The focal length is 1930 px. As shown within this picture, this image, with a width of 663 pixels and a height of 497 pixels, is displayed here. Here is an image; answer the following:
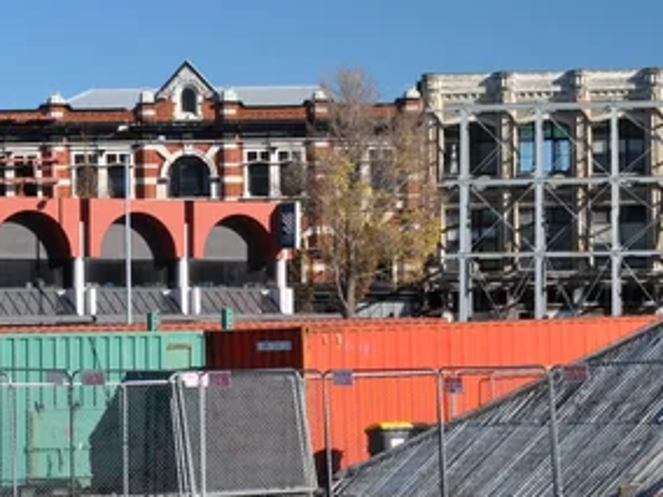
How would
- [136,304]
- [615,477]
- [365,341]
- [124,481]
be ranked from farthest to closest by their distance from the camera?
[136,304] → [365,341] → [124,481] → [615,477]

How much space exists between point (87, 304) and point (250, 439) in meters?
49.9

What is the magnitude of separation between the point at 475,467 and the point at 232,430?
608cm

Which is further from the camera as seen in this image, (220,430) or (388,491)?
(220,430)

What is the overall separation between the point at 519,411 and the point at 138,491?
7931 mm

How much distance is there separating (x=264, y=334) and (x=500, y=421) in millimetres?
9900

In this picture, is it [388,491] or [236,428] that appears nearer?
[388,491]

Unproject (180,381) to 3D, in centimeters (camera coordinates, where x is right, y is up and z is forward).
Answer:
(-221, -196, 2876)

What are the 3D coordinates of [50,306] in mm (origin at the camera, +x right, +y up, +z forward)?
(-11366, -2364, 79354)

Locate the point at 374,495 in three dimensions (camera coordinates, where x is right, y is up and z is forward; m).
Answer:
(0.58, -3.30, 25.82)

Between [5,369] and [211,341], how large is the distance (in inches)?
172

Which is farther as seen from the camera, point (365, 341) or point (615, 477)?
point (365, 341)

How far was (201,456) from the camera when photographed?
91.8ft

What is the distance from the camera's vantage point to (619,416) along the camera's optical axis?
25154 mm

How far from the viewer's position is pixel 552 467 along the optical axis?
23849 millimetres

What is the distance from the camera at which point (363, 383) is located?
35117 millimetres

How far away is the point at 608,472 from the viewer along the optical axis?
942 inches

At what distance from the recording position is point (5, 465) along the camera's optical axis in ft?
108

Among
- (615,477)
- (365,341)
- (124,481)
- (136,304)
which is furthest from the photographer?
(136,304)

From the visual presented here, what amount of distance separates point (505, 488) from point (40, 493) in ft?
35.2

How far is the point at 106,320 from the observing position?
2852 inches

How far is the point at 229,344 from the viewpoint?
37.0 m

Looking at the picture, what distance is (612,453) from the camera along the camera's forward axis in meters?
24.3
